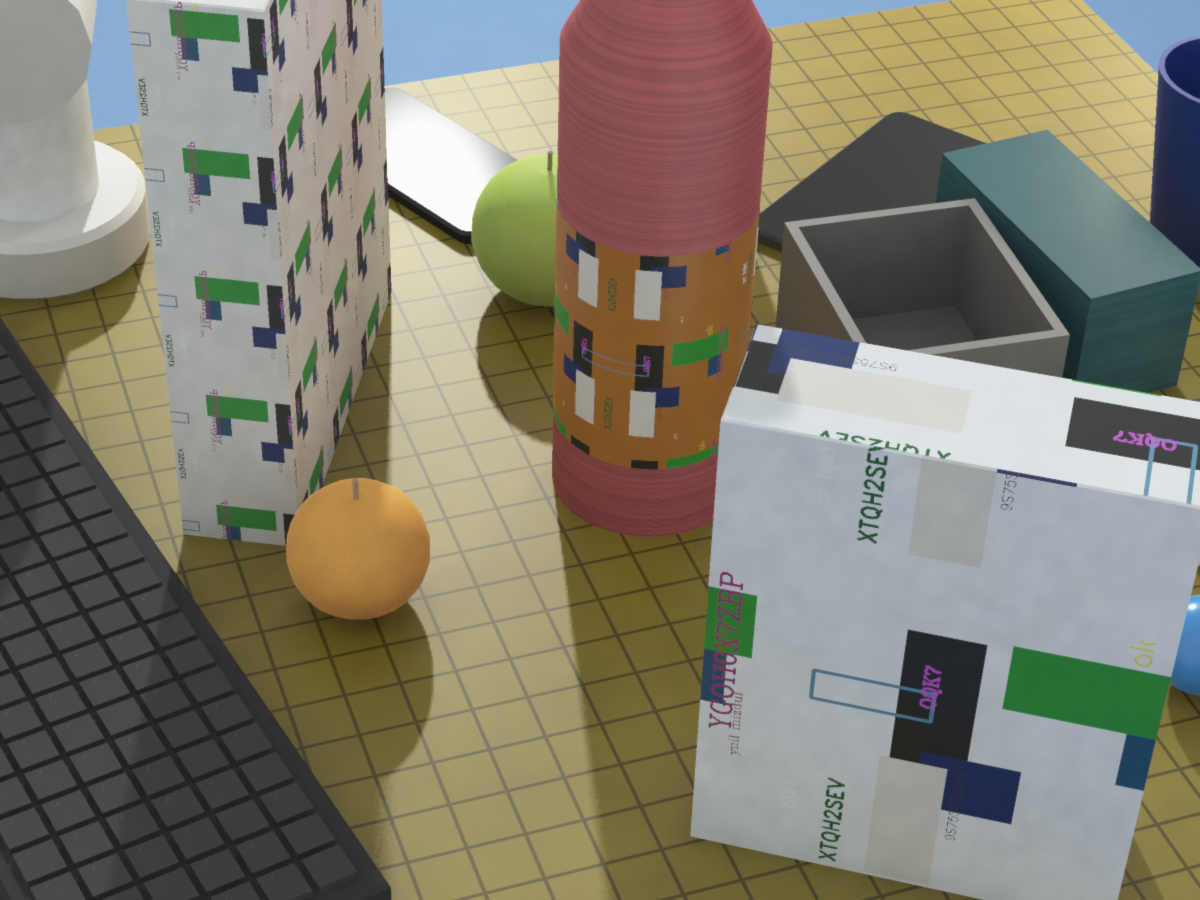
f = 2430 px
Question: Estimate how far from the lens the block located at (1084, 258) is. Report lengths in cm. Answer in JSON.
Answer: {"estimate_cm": 117.8}

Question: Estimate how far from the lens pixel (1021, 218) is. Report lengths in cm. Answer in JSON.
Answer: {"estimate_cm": 120.4}

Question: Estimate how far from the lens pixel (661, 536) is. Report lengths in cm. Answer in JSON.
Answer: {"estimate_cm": 111.6}

